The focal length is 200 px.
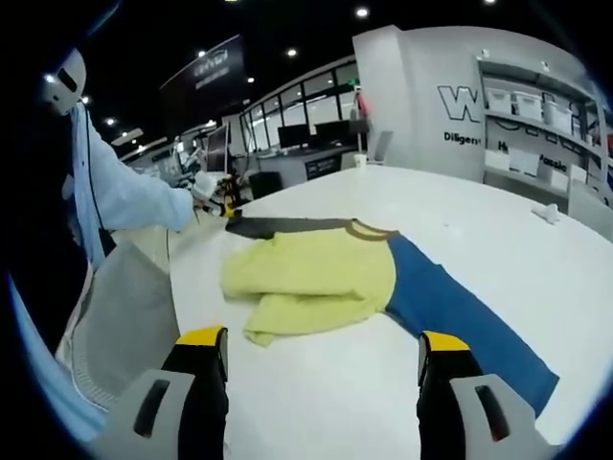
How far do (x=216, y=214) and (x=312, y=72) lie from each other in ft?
14.484

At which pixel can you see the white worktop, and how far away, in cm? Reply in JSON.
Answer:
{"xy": [460, 230], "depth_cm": 41.1}

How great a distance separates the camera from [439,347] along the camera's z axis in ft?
0.250

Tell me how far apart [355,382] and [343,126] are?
11.971 ft

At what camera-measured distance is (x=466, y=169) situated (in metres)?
1.900

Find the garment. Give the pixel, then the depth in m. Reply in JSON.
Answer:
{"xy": [326, 278], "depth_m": 0.341}

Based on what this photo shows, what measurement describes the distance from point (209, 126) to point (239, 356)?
6409 millimetres

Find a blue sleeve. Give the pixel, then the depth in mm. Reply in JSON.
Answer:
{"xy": [460, 312], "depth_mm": 227}

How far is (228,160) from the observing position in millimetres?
770

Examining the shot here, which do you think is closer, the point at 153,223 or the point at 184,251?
the point at 153,223

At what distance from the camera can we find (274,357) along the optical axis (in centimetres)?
22.4

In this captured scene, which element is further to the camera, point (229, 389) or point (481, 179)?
point (481, 179)

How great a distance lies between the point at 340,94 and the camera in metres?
3.197

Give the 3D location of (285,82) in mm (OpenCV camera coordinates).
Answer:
(-811, -3875, 3797)

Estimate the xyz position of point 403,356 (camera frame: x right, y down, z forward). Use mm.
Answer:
(102, 139, 200)

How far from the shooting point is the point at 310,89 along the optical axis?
3581 millimetres

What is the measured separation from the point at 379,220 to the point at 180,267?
0.544 m

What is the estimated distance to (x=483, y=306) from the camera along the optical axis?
22.2 cm

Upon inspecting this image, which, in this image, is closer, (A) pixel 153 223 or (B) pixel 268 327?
(B) pixel 268 327

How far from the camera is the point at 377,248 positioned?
1.301 ft
